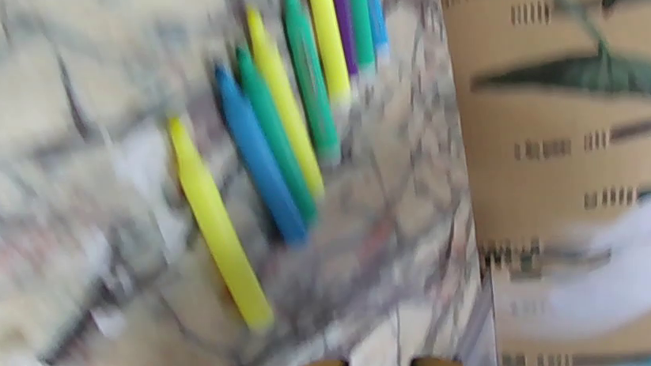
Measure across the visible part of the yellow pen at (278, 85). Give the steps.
Actual size ≈ 12.1 cm
Endpoints: (248, 10), (322, 195)
Apparent size = √((322 − 248)² + (195 − 10)²) = 199 px
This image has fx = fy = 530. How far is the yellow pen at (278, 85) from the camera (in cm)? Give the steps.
Distance = focal length × actual size ÷ apparent size = 530 × 12.1 ÷ 199 = 32.2 cm
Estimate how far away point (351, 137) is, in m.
0.40
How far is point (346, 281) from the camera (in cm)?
37.2
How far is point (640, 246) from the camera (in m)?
0.69
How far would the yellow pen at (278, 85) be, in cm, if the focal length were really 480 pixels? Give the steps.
Distance = focal length × actual size ÷ apparent size = 480 × 12.1 ÷ 199 = 29.2 cm
